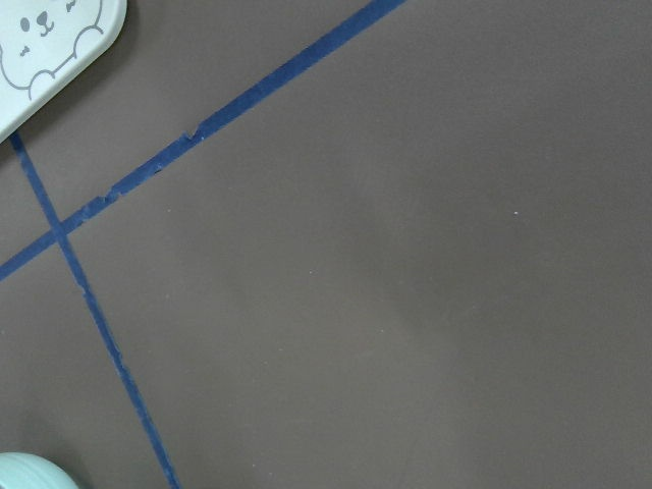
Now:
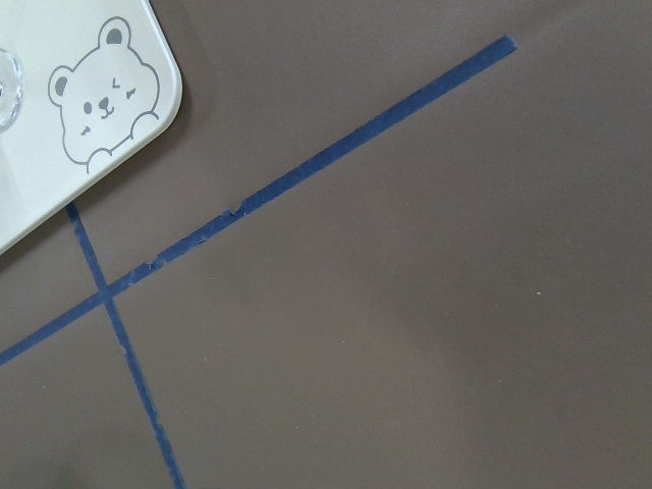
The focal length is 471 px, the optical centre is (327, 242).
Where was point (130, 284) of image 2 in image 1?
[85, 220]
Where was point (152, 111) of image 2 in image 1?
[95, 25]
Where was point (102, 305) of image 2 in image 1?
[56, 243]
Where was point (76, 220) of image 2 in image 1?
[22, 153]
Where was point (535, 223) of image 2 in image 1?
[514, 136]
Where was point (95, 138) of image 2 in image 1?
[35, 58]
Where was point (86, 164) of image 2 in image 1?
[27, 89]
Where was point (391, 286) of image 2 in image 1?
[361, 211]
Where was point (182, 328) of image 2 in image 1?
[142, 265]
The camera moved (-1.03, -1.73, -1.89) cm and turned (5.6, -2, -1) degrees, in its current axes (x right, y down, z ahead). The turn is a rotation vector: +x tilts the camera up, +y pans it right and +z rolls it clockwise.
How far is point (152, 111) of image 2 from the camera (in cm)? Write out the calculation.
Match in image 1: (95, 25)
Lens distortion: small
Corrected for the turn = (95, 25) rotated by (-5.6, 2, 1) degrees = (127, 78)
Parallax in y = 78 − 111 = -33 px
Pixels from centre = 78 − 242 = -164 px
Depth = (focal length × move down − pixels from centre × move ahead) ÷ parallax = (471 × (-1.73) − (-164) × (-1.89)) ÷ (-33) = (-814.83 − 309.96) ÷ (-33) = -1124.79 ÷ (-33) = 34.1 cm
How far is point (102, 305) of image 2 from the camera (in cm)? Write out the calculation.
Match in image 1: (56, 243)
Lens distortion: small
Corrected for the turn = (56, 243) rotated by (-5.6, 2, 1) degrees = (76, 284)
Parallax in x = 76 − 102 = -26 px
Pixels from centre = 76 − 327 = -251 px
Depth = (focal length × move right − pixels from centre × move ahead) ÷ parallax = (471 × (-1.03) − (-251) × (-1.89)) ÷ (-26) = (-485.13 − 474.39) ÷ (-26) = -959.52 ÷ (-26) = 36.9 cm
